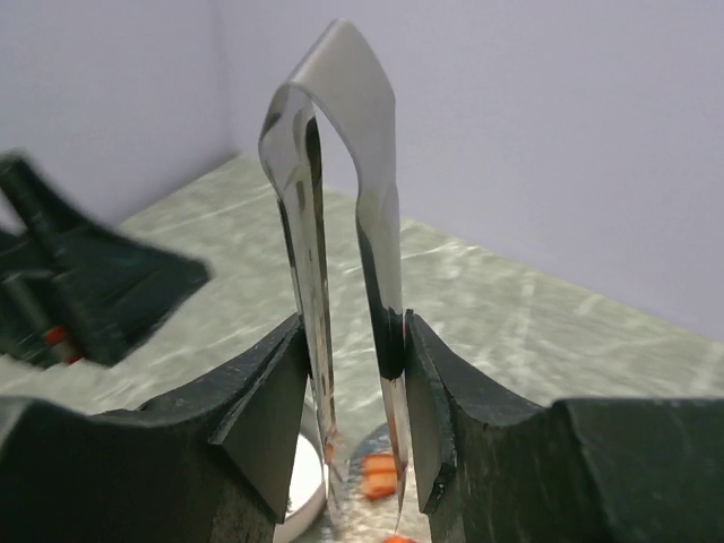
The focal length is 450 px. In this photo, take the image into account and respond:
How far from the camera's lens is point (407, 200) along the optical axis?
0.685m

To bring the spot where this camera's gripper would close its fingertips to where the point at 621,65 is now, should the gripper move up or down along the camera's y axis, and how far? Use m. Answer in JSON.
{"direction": "up", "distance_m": 0.228}

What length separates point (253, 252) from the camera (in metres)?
0.606

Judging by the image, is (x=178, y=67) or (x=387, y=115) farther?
(x=178, y=67)

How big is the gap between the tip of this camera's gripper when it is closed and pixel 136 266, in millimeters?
140

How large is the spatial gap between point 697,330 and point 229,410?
658 millimetres

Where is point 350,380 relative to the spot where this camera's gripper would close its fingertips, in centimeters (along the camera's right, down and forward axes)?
(-1.6, 9.9, 32.0)

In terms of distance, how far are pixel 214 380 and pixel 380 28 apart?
57.6 cm

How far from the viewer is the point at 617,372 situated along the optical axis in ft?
1.651

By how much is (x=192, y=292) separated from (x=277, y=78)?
52.9 cm

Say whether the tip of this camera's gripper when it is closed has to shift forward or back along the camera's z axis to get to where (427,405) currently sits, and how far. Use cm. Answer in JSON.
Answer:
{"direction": "back", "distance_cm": 6.3}

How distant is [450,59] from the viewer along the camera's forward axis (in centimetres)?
53.8

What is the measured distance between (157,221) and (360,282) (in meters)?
0.311

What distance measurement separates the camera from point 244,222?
65.2 centimetres

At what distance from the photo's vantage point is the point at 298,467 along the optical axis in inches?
15.18

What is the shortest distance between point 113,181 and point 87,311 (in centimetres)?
51.7

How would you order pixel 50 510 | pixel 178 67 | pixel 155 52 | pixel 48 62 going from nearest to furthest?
pixel 50 510
pixel 48 62
pixel 155 52
pixel 178 67

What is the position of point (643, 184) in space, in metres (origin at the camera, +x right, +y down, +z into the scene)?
(0.314, -0.097, 0.508)

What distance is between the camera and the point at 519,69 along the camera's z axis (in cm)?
50.4

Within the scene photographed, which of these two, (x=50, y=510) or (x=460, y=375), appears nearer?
(x=50, y=510)

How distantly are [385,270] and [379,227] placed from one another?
1.2 cm

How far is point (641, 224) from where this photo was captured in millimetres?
532

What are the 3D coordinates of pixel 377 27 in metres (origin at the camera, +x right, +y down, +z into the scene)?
(0.009, -0.307, 0.562)

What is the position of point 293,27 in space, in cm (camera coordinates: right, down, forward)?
(-10.9, -34.1, 62.3)

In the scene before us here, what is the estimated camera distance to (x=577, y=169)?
535 millimetres

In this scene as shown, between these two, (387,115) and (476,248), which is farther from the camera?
(476,248)

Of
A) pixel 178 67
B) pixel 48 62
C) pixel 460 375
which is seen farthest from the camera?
pixel 178 67
